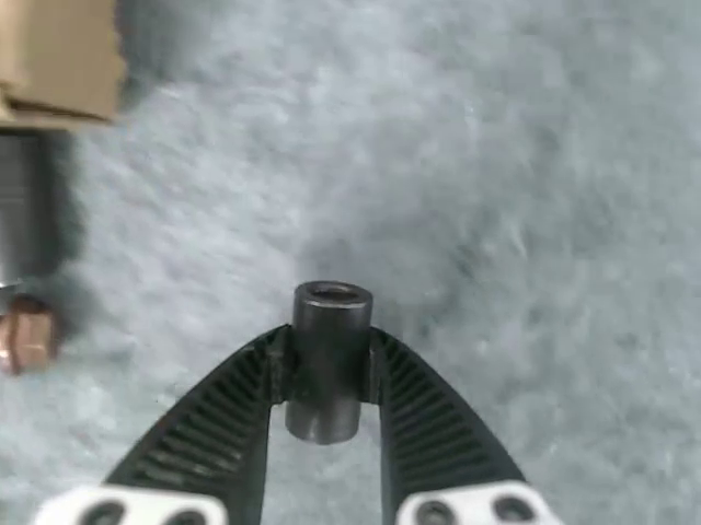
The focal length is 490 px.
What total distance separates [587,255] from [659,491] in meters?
0.08

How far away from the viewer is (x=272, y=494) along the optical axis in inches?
5.83

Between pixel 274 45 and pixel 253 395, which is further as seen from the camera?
pixel 274 45

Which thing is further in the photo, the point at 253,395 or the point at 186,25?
the point at 186,25

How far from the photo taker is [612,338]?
0.14m

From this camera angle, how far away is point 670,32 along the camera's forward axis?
0.12 meters

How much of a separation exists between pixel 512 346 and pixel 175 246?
98 millimetres

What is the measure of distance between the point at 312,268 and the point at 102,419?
0.247ft

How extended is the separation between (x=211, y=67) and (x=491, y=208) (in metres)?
0.08

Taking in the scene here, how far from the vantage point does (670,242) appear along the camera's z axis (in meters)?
0.14

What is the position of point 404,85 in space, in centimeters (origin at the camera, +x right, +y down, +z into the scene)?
(1.1, -4.6, 12.7)

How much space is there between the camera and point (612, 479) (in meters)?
0.15

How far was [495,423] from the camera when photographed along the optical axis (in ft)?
0.48

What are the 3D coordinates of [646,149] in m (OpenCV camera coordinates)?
(0.075, -0.030, 0.130)

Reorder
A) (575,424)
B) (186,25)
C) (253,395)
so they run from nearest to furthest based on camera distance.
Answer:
1. (253,395)
2. (186,25)
3. (575,424)

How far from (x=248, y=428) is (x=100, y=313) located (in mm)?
71

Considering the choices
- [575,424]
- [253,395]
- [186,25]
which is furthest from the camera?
[575,424]

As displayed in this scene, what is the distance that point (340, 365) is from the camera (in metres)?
0.11

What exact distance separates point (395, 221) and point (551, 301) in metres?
0.05

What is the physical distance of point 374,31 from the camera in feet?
0.41

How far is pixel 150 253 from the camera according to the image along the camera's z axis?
135 mm

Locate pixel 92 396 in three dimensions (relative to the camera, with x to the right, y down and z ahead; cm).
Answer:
(-7.7, 3.8, 14.2)

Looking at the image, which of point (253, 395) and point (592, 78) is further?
point (592, 78)
